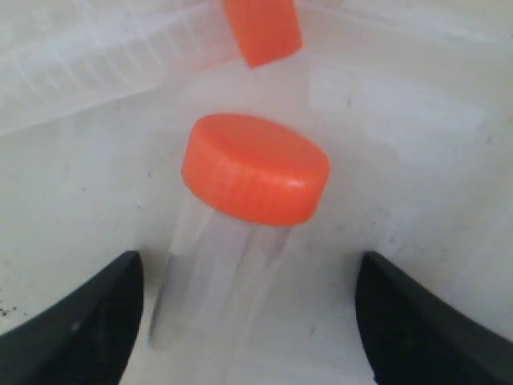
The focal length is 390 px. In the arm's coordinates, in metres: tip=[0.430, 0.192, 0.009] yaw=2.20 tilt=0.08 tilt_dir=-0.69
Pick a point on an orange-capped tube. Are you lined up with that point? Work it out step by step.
Orange-capped tube: at (255, 176)
Spot straight below the gripper: (255, 264)
Gap right in the image: about 0.000 m
Gap up in the image: about 0.043 m
Image right, in the arm's axes = (cos(yaw), sin(yaw)) = (cos(2.20), sin(2.20)) = (-0.589, 0.808)
Image up, in the arm's axes = (-sin(yaw), cos(yaw)) = (-0.808, -0.589)
Move = gap right * image right + gap up * image up = 0.000 * (-0.589, 0.808) + 0.043 * (-0.808, -0.589) = (-0.035, -0.025) m
Goal = tip + move = (0.430, 0.192) + (-0.035, -0.025) = (0.395, 0.167) m
Length of the move = sqrt((-0.035)^2 + (-0.025)^2) = 0.043 m
Lined up (within 0.02 m)? 0.043 >= 0.02, so no
